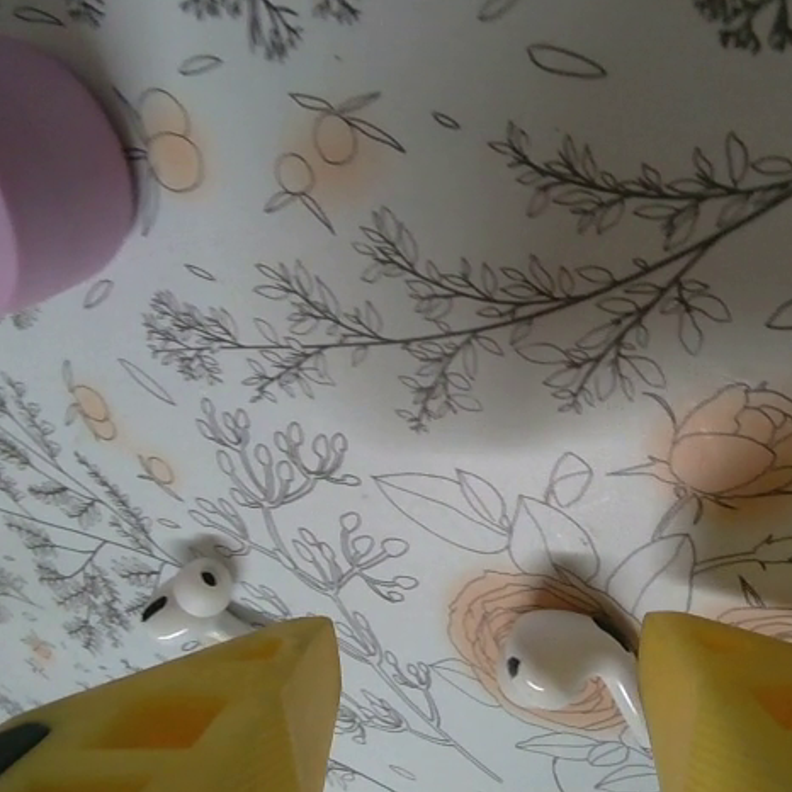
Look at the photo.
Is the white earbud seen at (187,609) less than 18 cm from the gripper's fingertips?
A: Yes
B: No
A
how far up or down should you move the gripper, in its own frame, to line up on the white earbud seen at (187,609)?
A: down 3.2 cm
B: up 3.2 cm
A
